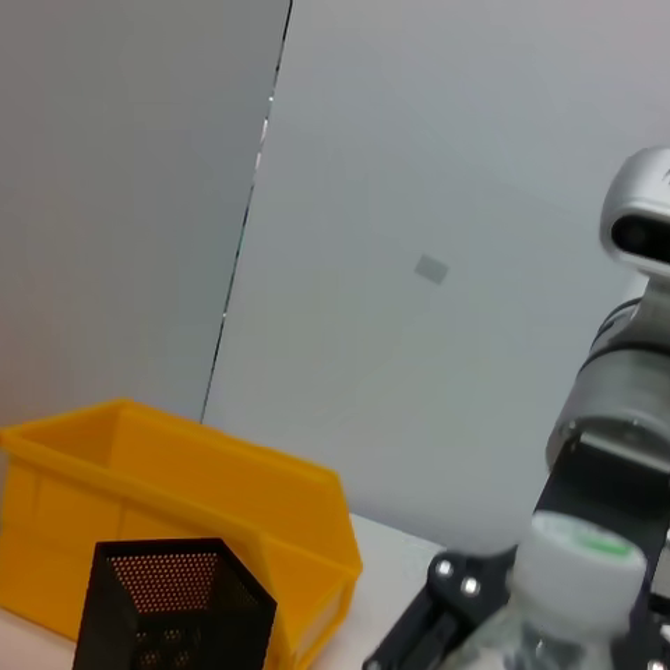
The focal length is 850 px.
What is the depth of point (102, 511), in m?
0.51
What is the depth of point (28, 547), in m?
0.53
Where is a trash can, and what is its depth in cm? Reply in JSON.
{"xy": [189, 510], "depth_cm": 48.2}
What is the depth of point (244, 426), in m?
0.90
